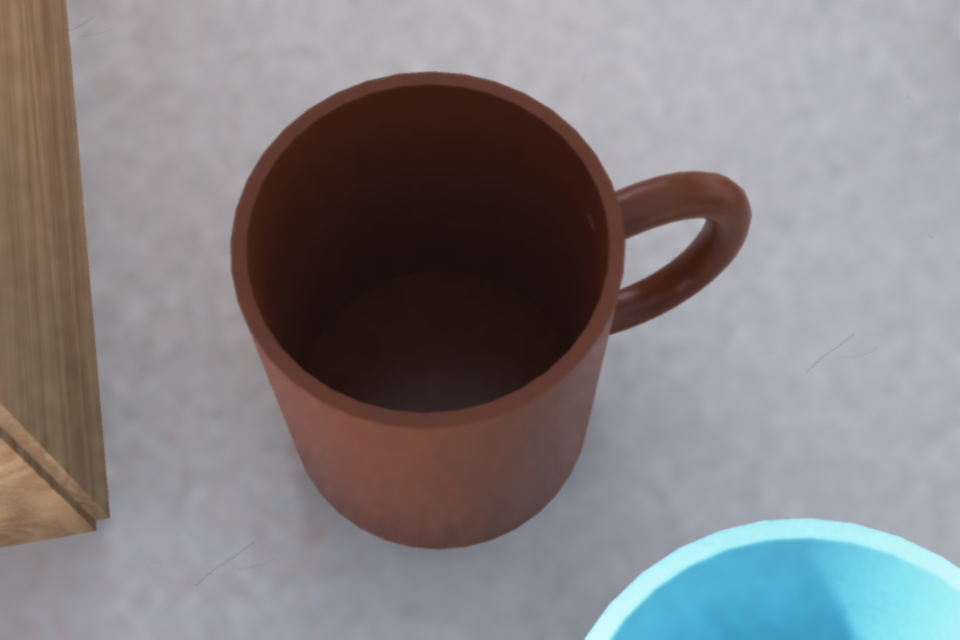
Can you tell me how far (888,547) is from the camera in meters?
0.22

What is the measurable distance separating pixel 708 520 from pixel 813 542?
0.12 metres

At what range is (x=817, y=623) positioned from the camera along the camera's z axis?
0.26 metres

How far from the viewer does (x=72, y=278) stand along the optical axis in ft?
1.13

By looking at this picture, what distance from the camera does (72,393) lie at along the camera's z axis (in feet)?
1.06

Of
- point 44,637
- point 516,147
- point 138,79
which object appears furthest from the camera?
point 138,79

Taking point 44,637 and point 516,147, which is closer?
point 516,147

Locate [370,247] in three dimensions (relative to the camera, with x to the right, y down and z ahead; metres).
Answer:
(-0.026, -0.018, 0.339)

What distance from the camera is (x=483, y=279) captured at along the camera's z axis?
1.186ft

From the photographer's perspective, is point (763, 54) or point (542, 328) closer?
point (542, 328)

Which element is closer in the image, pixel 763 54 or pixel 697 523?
pixel 697 523

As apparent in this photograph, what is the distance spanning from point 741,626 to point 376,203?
0.12m

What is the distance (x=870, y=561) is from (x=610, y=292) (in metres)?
0.07

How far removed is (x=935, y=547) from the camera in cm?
33.9

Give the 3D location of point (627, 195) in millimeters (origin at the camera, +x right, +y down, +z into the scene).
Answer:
(30, -25, 284)

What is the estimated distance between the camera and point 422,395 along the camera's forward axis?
349mm

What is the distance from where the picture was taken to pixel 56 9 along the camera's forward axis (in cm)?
38.2

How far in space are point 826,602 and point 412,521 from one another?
0.335 ft

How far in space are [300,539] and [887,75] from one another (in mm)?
204

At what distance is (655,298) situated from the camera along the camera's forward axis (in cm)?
33.3

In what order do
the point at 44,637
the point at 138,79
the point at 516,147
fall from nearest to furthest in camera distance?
the point at 516,147 → the point at 44,637 → the point at 138,79

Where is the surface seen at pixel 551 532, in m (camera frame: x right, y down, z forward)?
(0.017, 0.051, 0.340)

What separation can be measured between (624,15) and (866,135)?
0.246 feet
